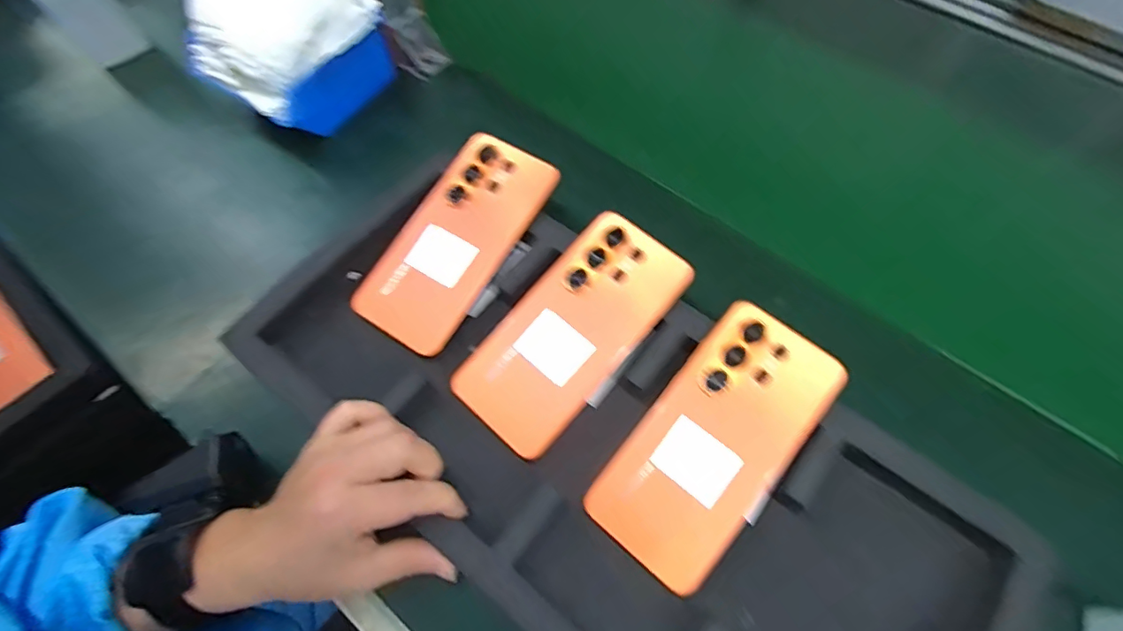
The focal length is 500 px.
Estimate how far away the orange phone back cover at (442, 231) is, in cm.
37.2
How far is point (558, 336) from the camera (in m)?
0.337
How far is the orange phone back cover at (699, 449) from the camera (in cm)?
30.9
